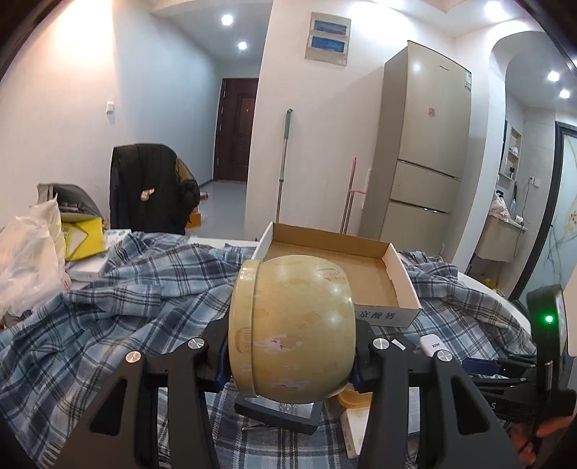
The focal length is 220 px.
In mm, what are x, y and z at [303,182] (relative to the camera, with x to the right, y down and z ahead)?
(119, -466, 1655)

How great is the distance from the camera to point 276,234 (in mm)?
420

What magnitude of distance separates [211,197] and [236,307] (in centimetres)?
342.6

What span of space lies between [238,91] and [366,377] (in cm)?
459.5

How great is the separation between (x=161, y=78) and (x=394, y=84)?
2.362m

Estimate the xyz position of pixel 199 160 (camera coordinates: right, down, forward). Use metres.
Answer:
(-1.523, -1.428, 3.421)

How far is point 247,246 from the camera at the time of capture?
1.414 ft

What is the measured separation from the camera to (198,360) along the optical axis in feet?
0.226

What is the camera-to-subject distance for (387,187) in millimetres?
1259

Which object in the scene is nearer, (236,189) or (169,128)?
(169,128)

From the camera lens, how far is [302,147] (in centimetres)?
154.7

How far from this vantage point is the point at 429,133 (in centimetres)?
99.8

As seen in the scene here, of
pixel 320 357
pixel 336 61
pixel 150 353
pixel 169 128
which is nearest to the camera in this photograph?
pixel 320 357

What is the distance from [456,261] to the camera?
1441 millimetres

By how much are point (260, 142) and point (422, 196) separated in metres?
1.196

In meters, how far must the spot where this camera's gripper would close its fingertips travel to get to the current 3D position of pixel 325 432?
0.134

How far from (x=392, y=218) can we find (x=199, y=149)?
10.828 feet

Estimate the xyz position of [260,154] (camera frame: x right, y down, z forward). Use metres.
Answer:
(-0.211, -0.675, 1.579)

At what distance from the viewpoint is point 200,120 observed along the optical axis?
3.025 meters

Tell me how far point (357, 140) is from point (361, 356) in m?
1.717

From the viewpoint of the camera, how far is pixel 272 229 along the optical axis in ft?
1.350

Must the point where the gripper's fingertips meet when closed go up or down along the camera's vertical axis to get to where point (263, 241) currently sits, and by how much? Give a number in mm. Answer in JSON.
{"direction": "up", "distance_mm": 38}

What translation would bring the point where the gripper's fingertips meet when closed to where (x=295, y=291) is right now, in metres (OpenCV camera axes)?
(0.003, -0.018, -0.054)

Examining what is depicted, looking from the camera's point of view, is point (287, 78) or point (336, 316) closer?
point (336, 316)

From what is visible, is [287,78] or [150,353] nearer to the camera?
[150,353]

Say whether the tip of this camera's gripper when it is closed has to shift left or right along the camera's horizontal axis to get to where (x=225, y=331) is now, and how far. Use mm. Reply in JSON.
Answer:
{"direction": "left", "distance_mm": 26}

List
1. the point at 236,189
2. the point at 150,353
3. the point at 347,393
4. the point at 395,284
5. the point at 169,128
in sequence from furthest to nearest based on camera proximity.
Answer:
the point at 236,189 > the point at 169,128 > the point at 395,284 > the point at 150,353 > the point at 347,393
